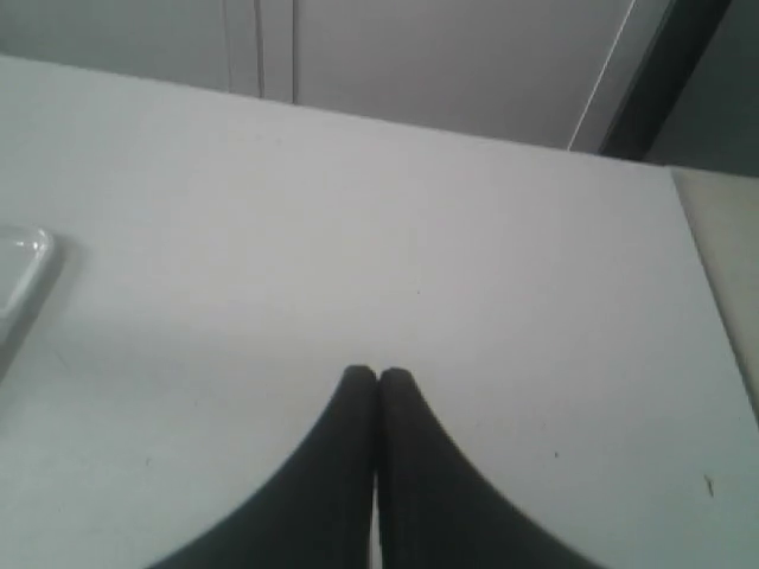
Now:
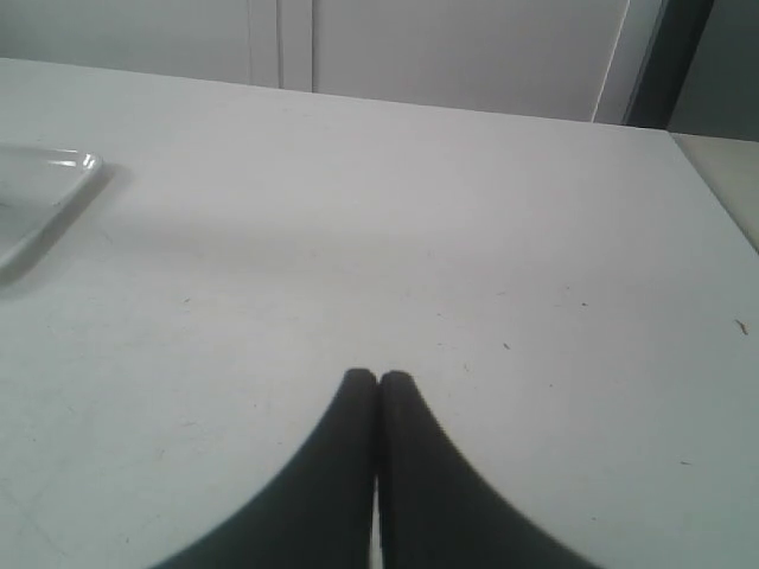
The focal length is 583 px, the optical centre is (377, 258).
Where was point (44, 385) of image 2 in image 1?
out of view
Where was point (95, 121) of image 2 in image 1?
[45, 165]
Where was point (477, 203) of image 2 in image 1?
[459, 290]
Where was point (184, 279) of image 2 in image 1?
[145, 424]
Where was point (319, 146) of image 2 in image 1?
[293, 201]
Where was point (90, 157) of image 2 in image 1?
[41, 236]
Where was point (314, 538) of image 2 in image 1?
on the gripper
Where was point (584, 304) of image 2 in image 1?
[559, 445]
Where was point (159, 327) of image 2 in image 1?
[120, 501]
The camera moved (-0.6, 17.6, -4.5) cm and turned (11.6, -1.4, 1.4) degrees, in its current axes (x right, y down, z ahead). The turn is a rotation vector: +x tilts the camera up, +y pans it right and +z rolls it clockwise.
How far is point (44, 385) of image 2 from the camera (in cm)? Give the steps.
In image 1: out of view, so can't triangulate
Depth ~ 32.5 cm
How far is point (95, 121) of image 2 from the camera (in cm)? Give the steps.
In image 1: (45, 165)
Lens distortion: small
Without the rotation = (45, 165) rotated by (-11.6, 1.4, -1.4) degrees = (66, 292)
Disparity in y = 292 - 121 = 171 px
Pixels from centre = 292 - 258 = 34 px
Depth = (focal length * move down - pixels from centre * move ahead) / disparity = (583 * 17.6 - 34 * (-4.5)) / 171 = (10260.8 - (-153)) / 171 = 10413.8 / 171 = 60.9 cm
